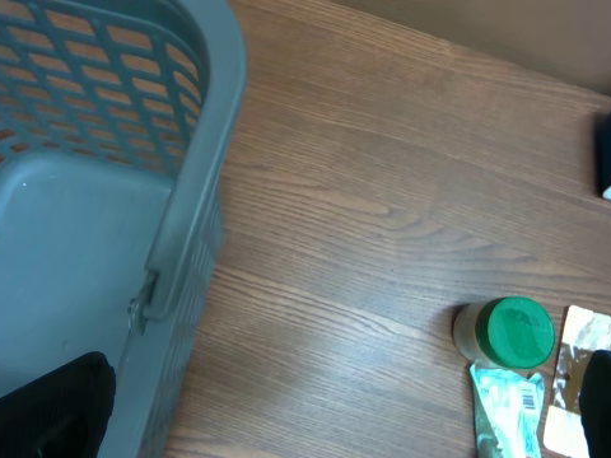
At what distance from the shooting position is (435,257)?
0.46 meters

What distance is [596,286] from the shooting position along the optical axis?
1.517 feet

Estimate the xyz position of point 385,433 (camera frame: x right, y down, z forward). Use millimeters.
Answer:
(81, 209, 416)

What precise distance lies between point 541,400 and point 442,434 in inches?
4.28

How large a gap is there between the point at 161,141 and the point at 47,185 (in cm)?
16.3

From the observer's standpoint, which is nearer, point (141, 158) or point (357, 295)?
point (141, 158)

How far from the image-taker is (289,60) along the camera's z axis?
1.710 ft

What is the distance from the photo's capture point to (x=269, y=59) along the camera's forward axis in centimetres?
52.0

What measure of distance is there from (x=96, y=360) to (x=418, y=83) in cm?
51.8

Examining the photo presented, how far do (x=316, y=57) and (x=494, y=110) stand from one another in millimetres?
238

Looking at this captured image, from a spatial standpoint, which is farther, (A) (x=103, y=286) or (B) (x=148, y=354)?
(A) (x=103, y=286)

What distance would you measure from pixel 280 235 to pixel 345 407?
0.19 m

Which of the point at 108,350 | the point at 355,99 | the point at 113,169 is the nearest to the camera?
the point at 108,350

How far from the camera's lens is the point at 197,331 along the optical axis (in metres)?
0.43

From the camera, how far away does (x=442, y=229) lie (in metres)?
0.47

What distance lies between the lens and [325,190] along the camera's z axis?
47.9 centimetres

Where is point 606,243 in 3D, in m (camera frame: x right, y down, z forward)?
(0.367, 0.018, 0.476)

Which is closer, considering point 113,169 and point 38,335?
point 38,335

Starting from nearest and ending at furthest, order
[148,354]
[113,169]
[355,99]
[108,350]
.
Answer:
1. [148,354]
2. [108,350]
3. [113,169]
4. [355,99]

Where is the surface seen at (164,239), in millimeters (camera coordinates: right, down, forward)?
(-57, 4, 173)

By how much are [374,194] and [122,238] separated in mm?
274

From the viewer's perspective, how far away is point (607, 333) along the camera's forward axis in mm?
444

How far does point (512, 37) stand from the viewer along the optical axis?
0.51 meters
